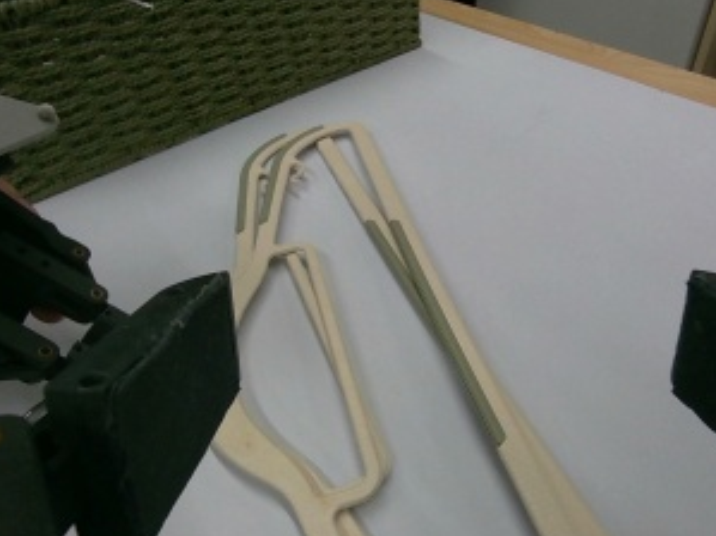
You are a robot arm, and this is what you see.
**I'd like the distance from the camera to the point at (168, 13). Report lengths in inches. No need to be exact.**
About 15 in

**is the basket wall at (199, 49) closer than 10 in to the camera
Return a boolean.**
False

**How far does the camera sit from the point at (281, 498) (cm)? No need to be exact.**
About 21 cm

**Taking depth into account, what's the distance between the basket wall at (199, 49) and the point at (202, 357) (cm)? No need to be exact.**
About 37 cm

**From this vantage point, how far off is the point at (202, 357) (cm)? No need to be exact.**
About 8 cm

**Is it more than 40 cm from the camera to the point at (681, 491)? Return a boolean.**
False

